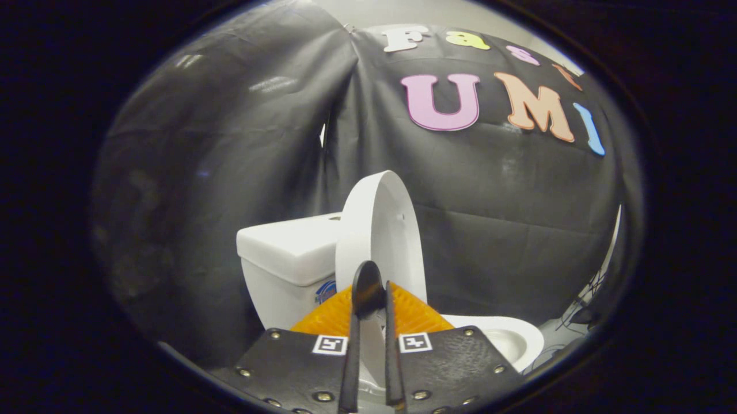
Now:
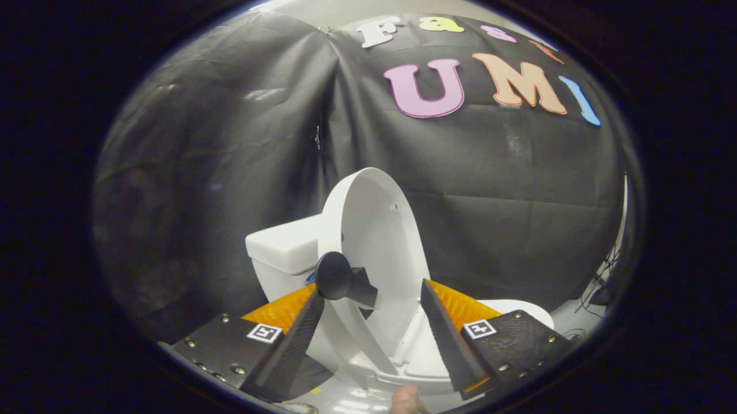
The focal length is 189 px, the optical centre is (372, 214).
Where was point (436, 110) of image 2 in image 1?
[448, 124]
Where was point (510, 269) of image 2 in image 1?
[500, 289]
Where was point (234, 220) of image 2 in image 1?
[221, 210]
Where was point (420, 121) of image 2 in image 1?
[430, 132]
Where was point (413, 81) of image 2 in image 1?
[430, 92]
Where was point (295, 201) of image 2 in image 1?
[292, 198]
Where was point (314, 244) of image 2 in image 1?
[332, 249]
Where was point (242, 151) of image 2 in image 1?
[244, 135]
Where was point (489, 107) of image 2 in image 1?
[500, 127]
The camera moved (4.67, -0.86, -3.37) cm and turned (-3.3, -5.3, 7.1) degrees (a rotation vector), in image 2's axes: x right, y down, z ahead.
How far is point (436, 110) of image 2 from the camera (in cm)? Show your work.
Same point in image 1: (448, 124)
Lens distortion: too large to triangulate
Depth: about 57.5 cm
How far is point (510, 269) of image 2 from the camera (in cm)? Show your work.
Same point in image 1: (500, 289)
Lens distortion: too large to triangulate
Depth: about 52.4 cm
